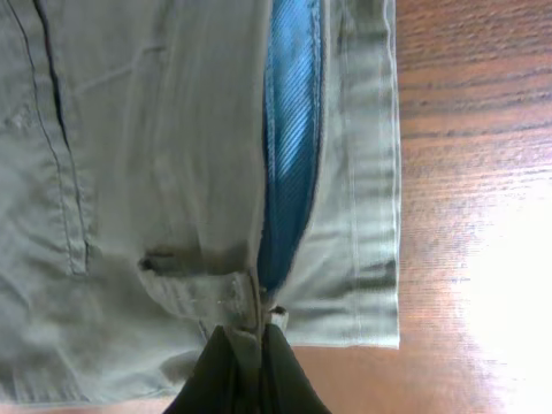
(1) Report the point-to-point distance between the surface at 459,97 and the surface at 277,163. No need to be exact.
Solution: 0.08 m
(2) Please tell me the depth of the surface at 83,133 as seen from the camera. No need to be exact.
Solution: 0.19 m
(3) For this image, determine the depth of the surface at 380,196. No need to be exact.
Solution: 0.18 m
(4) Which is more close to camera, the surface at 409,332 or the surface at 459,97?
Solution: the surface at 459,97
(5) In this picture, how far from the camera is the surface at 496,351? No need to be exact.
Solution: 0.20 m
